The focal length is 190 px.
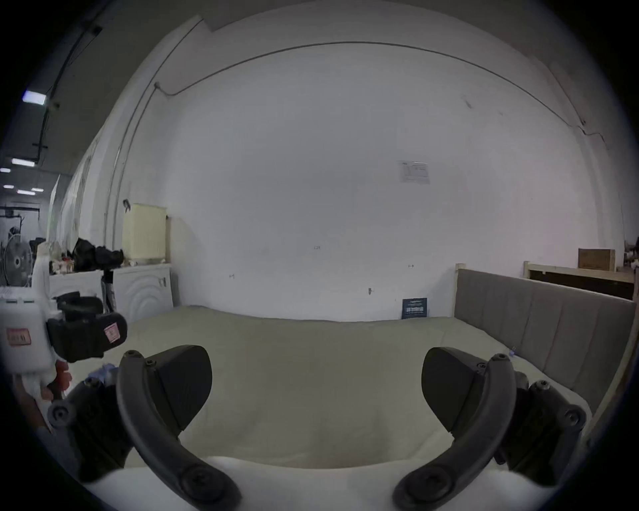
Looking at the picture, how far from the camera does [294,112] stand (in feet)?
3.967

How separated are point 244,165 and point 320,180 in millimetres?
626

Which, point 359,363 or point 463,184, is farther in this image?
point 463,184

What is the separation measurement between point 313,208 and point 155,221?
1.347m

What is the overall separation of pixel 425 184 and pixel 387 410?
126.8cm

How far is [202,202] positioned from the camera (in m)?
1.337

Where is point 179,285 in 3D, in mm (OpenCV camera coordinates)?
(-1266, 269, 1390)

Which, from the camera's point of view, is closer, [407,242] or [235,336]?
[235,336]

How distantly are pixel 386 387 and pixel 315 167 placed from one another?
126.5cm

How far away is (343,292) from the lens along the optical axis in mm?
1186

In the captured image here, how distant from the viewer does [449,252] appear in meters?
1.079

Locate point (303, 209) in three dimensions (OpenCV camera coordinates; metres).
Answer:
(-0.107, -0.305, 1.218)

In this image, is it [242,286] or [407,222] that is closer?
[407,222]

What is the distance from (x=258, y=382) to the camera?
510 millimetres

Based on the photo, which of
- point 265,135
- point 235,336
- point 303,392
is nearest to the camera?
point 303,392

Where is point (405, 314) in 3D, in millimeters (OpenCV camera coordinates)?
(567, 389, 1125)

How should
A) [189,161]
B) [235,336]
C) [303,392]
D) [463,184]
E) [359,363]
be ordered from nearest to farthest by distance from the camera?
[303,392] → [359,363] → [235,336] → [463,184] → [189,161]

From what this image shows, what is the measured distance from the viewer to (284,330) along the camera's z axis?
0.969 metres

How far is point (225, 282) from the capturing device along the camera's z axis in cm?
130.9

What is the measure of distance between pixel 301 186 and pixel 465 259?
124.4cm

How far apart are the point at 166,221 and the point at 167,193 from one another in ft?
0.937

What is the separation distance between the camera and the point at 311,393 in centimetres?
47.5

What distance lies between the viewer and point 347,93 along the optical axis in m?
1.142
